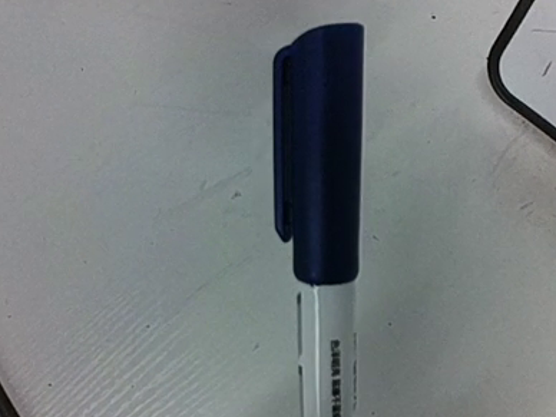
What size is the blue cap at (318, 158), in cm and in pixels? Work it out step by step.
Real size: about 4.1 cm
Edge pixels: (318, 27), (318, 284)
Apparent size = 284 - 27 = 257 px
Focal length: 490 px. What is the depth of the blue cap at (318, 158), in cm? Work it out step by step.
Depth = focal length * real size / apparent size = 490 * 4.1 / 257 = 7.8 cm
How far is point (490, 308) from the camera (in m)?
0.21
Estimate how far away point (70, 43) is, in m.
0.25
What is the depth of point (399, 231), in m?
0.22
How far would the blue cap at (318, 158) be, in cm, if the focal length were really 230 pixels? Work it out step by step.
Depth = focal length * real size / apparent size = 230 * 4.1 / 257 = 3.7 cm
